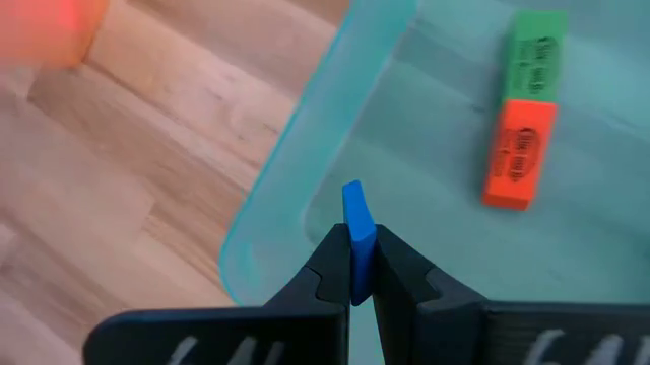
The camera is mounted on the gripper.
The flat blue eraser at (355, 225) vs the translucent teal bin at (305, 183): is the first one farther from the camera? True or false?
False.
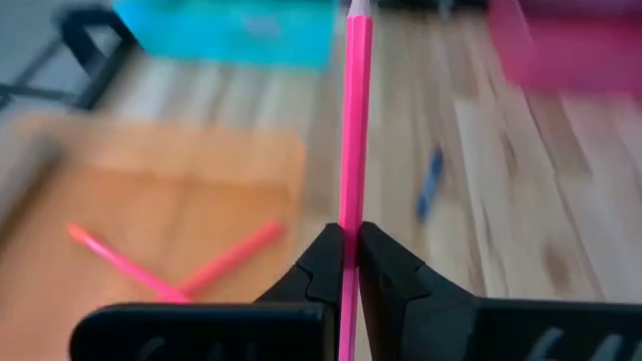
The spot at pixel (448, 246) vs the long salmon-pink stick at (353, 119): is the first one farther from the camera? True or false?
True.
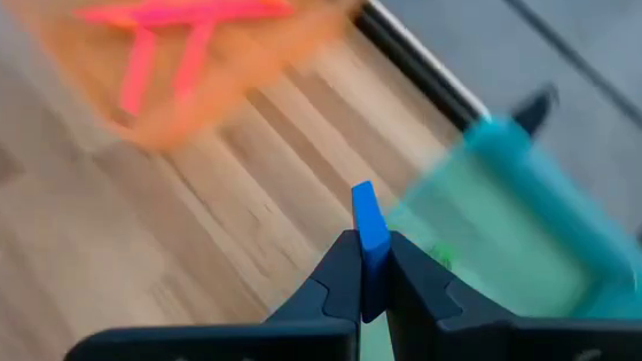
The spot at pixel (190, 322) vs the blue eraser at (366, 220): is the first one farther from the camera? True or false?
True.
